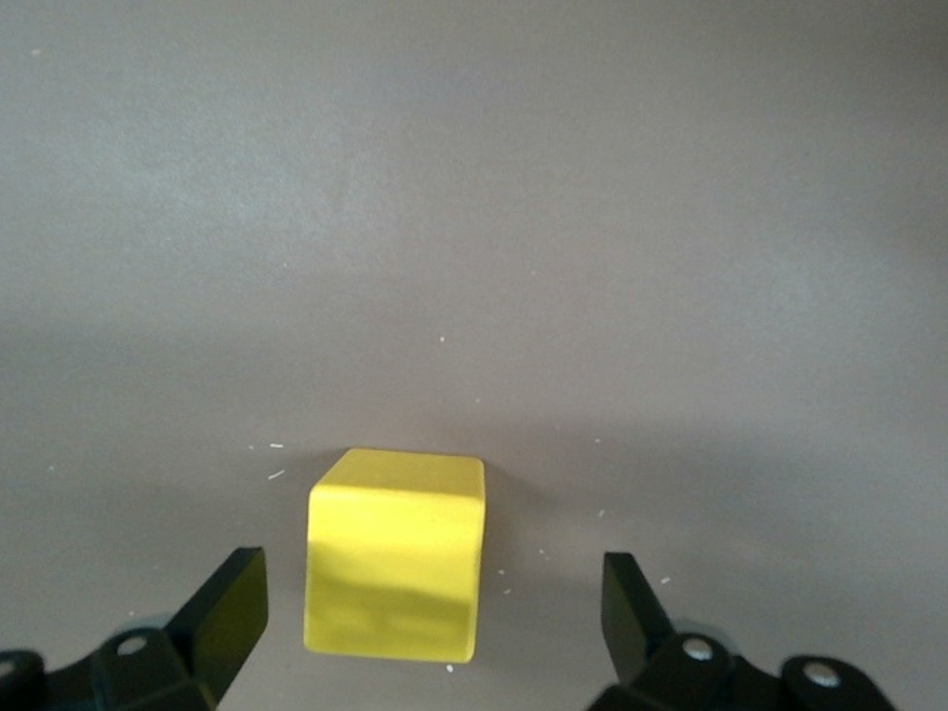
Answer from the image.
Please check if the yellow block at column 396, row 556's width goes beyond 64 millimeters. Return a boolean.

False

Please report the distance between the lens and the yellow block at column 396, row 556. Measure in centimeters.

15.9 centimeters from the camera.

